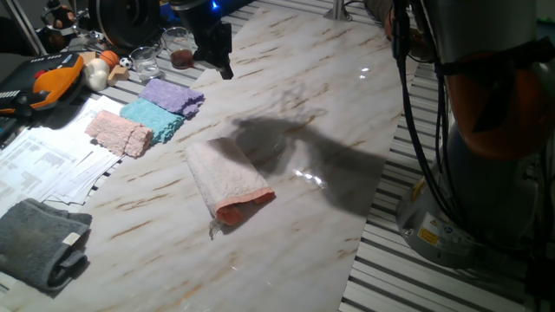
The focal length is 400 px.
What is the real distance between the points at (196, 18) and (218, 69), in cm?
12.5
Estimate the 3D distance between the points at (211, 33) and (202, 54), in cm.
4.9
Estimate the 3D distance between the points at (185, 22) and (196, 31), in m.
0.026
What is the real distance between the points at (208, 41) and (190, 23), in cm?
4.7
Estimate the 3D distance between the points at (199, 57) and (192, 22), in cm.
6.2
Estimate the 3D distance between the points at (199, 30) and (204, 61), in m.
0.056
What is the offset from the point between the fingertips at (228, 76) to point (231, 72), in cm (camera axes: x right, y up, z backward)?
0.6, 0.8, 0.6
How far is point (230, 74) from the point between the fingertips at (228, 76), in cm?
1.5
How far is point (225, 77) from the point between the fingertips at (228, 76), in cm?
2.1
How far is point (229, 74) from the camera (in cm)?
83.0
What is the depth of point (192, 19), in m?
0.720
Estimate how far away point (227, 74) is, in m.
0.830
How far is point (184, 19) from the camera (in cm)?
72.9
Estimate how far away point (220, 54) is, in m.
0.787
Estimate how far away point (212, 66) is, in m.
0.792
